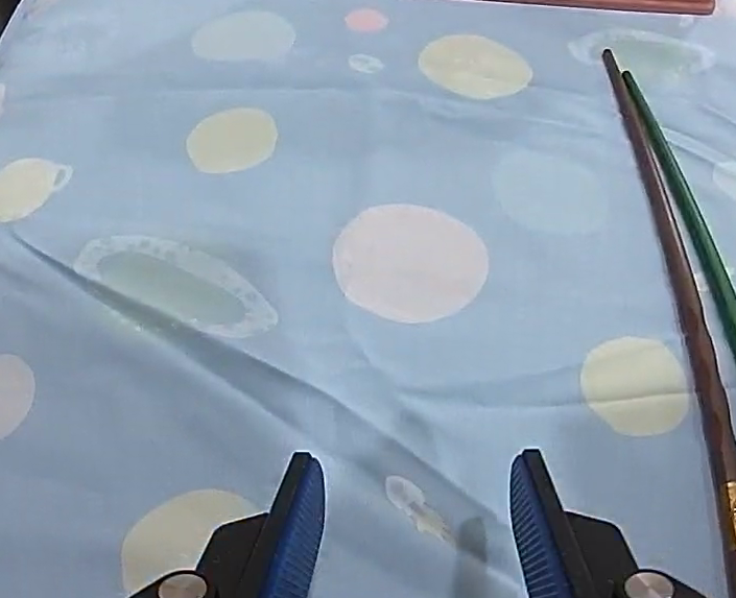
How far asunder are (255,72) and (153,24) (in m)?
0.07

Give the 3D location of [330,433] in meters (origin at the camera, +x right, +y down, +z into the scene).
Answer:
(-0.010, 0.036, 0.171)

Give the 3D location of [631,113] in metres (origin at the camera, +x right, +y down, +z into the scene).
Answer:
(0.107, -0.077, 0.241)

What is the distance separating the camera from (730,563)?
0.15 m

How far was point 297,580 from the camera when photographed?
3.74 inches

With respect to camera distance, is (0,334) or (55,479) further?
(0,334)

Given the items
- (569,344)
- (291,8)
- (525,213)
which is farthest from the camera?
(291,8)

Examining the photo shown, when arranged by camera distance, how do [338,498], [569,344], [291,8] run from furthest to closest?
[291,8] > [569,344] > [338,498]

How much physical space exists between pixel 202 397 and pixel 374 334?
5.3cm

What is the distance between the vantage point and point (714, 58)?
0.869ft

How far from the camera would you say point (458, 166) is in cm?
22.5

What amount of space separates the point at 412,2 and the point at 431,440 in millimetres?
215

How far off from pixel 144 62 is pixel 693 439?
264 mm

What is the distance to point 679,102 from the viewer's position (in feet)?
0.81

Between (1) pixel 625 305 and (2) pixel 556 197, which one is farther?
(2) pixel 556 197

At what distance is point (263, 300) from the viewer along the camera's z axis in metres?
0.20

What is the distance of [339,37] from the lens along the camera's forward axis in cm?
26.9

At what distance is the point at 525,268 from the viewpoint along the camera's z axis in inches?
7.90

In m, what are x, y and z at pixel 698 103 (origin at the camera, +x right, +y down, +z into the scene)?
(0.144, -0.087, 0.246)

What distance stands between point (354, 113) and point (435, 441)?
0.13m

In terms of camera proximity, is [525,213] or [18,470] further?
[525,213]

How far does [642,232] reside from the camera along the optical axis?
0.21 m

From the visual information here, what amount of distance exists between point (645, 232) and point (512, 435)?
0.09m
